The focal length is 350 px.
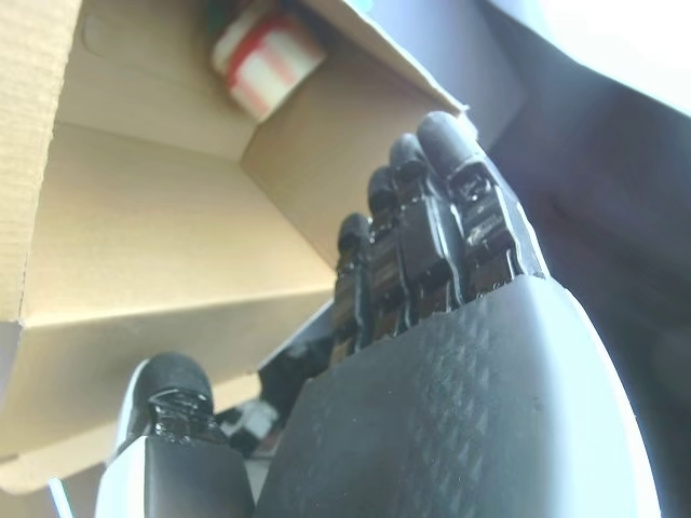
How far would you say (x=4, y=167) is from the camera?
0.088 m

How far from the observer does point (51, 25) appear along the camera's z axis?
0.241 ft
